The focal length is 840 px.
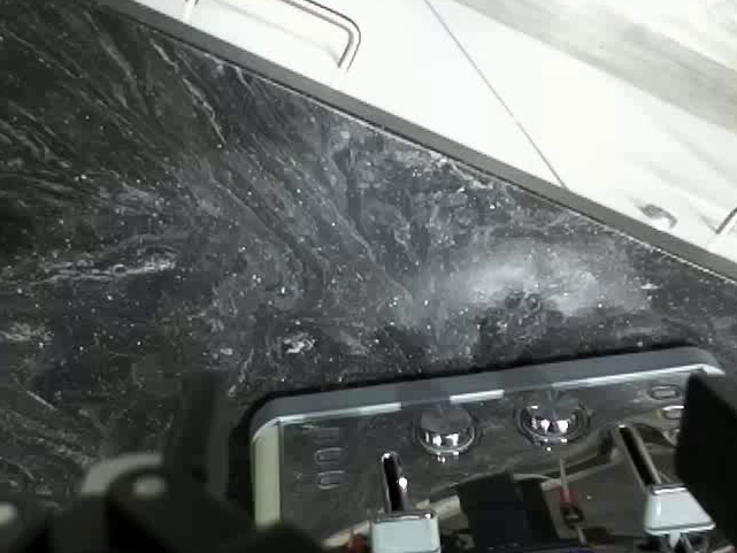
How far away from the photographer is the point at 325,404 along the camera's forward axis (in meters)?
0.481

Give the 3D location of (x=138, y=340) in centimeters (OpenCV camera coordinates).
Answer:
(-13.2, 3.7, 47.2)

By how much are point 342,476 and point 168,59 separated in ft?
0.744

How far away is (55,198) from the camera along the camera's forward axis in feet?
1.402

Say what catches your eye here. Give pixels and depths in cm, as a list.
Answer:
- toaster (353, 458): 44.7 cm

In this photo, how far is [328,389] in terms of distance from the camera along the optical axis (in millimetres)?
501

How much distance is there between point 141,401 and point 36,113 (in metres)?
0.180

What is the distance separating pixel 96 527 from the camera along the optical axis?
0.108m

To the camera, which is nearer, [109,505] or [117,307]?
[109,505]

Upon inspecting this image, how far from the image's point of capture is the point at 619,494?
0.426 meters

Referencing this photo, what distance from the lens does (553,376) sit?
49.1cm

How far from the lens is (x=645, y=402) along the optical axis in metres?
0.472

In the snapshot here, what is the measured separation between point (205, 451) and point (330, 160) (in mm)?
320

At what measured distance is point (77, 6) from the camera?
15.14 inches

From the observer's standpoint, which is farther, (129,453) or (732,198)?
(129,453)

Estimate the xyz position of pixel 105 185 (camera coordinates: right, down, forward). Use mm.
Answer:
(-136, -47, 427)

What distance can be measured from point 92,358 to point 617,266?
301 mm

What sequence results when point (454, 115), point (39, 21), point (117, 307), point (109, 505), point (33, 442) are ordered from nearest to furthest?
point (109, 505) < point (39, 21) < point (454, 115) < point (117, 307) < point (33, 442)
